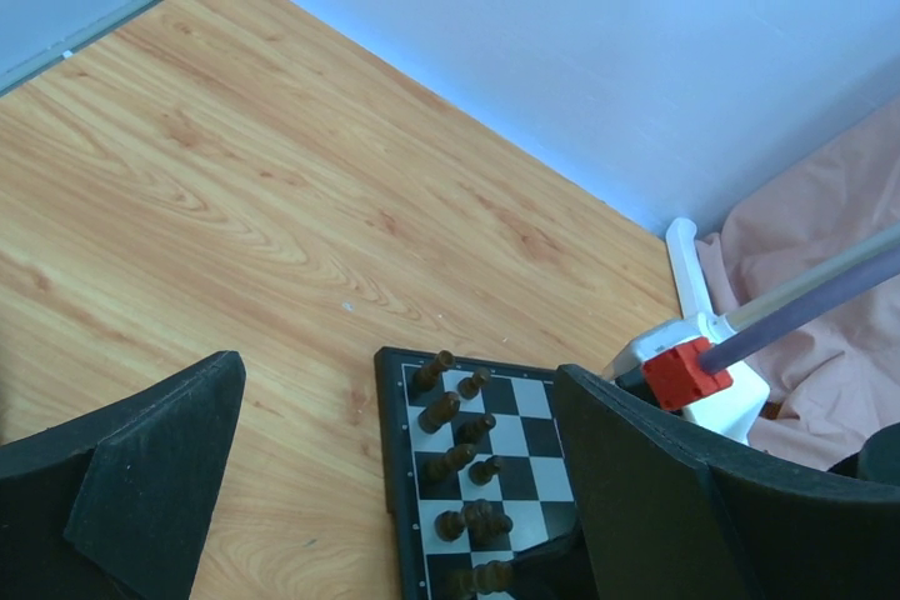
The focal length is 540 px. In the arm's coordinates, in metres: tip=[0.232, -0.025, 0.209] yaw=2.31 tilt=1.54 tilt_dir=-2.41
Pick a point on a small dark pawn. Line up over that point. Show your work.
Small dark pawn: pixel (473, 381)
Going straight down, the gripper lands at: (239, 542)
Gap right in the picture ~ 0.134 m
Gap up in the picture ~ 0.119 m
Picture right, in the arm's axes = (cos(yaw), sin(yaw)) = (cos(2.31), sin(2.31)) = (-0.674, 0.739)
Picture up, in the arm's axes = (-sin(yaw), cos(yaw)) = (-0.739, -0.674)
Move = gap right * picture right + gap up * picture up = 0.134 * (-0.674, 0.739) + 0.119 * (-0.739, -0.674) = (-0.178, 0.019) m
Target = tip + move = (0.232, -0.025) + (-0.178, 0.019) = (0.054, -0.006) m
Distance to move = sqrt((-0.178)**2 + 0.019**2) = 0.179 m
Lined up already (within 0.02 m)? 0.179 >= 0.02, so no
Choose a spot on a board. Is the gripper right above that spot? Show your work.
Board: pixel (528, 493)
Going straight down, the gripper lands at: (239, 542)
Gap right in the picture ~ 0.186 m
Gap up in the picture ~ 0.054 m
Picture right, in the arm's axes = (cos(yaw), sin(yaw)) = (cos(2.31), sin(2.31)) = (-0.674, 0.739)
Picture up, in the arm's axes = (-sin(yaw), cos(yaw)) = (-0.739, -0.674)
Move = gap right * picture right + gap up * picture up = 0.186 * (-0.674, 0.739) + 0.054 * (-0.739, -0.674) = (-0.165, 0.101) m
Target = tip + move = (0.232, -0.025) + (-0.165, 0.101) = (0.067, 0.076) m
Distance to move = sqrt((-0.165)**2 + 0.101**2) = 0.193 m
Lined up (within 0.02 m)? 0.193 >= 0.02, so no
